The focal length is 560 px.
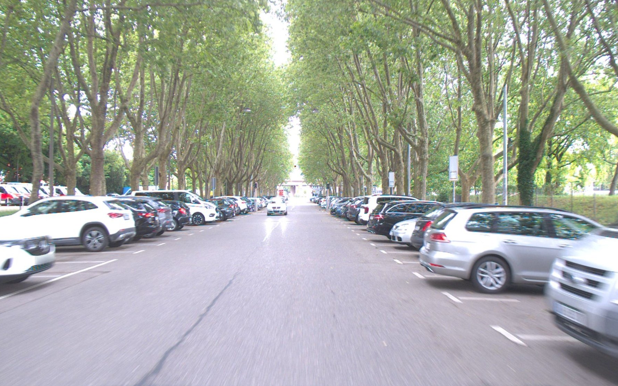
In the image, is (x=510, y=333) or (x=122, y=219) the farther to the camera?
(x=122, y=219)

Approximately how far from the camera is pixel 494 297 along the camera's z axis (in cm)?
889

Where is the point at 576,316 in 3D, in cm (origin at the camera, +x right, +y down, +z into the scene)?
(242, 107, 502)

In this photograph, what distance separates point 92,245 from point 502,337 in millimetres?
13279

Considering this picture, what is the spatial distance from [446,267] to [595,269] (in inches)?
178

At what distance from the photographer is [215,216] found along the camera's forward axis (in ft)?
105

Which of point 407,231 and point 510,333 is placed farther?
point 407,231

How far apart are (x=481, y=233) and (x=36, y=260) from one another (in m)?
7.42

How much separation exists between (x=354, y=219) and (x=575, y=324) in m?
26.8

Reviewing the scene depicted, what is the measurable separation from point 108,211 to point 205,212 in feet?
49.4

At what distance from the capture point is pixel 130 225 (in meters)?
17.5

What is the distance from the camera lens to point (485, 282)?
9379mm

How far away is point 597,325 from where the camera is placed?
4.77m

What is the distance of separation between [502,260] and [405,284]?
1.71 meters

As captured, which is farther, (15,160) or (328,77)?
(15,160)

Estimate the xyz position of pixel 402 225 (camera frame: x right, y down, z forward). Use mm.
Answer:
(2903, 973, 17371)

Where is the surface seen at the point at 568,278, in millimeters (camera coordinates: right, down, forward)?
(2520, 791, 5381)

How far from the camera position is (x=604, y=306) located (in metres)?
4.69

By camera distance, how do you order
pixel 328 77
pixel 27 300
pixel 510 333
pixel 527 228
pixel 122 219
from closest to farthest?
pixel 510 333, pixel 27 300, pixel 527 228, pixel 122 219, pixel 328 77

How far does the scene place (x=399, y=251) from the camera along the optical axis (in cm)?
1647

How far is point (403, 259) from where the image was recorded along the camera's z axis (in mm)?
14362

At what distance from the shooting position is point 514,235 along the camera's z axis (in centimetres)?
940

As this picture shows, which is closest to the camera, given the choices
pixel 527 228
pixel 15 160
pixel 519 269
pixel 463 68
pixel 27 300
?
pixel 27 300
